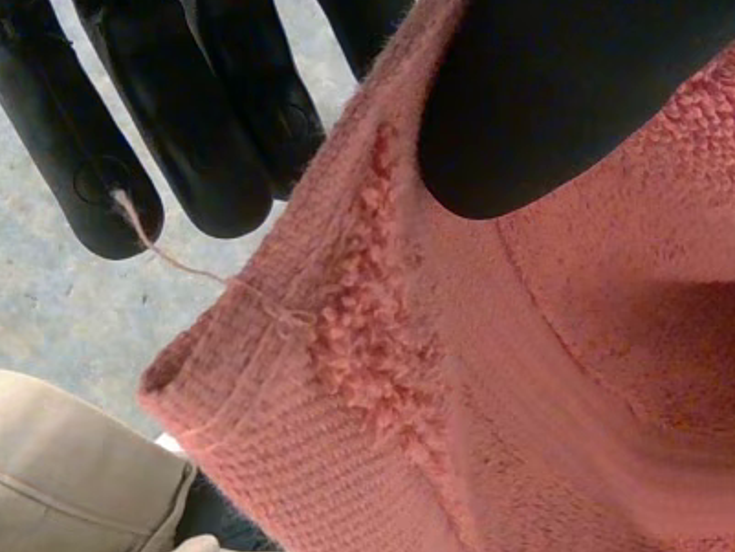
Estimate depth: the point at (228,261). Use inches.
26.2 inches.
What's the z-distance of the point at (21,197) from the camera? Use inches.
23.2 inches.
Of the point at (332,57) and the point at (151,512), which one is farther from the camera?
The point at (332,57).
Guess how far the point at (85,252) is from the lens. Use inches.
24.1 inches.
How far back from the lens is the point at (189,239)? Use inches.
25.6 inches.
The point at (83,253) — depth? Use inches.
24.1 inches.
